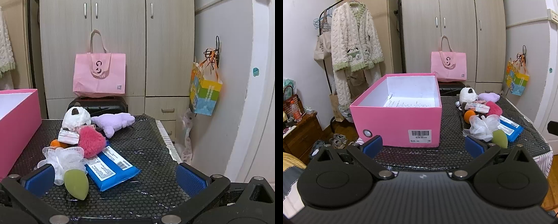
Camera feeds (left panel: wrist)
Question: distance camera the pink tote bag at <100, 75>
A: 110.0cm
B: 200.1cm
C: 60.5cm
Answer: A

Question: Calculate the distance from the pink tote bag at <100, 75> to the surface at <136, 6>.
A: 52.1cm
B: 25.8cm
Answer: A

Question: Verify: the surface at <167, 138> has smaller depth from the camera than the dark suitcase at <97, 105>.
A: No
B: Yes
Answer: B

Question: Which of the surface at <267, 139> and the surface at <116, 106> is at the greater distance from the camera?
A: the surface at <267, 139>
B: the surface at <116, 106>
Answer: B

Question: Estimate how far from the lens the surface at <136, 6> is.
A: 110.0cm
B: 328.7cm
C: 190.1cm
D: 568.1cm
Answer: A

